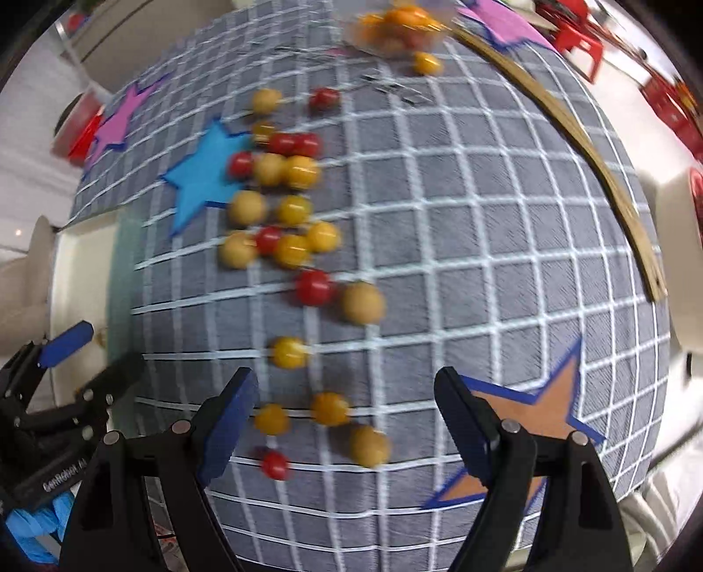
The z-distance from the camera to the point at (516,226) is 0.156 m.
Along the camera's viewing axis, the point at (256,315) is 0.180 m out.
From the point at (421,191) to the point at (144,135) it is 0.349 m.
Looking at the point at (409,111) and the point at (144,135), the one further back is the point at (144,135).
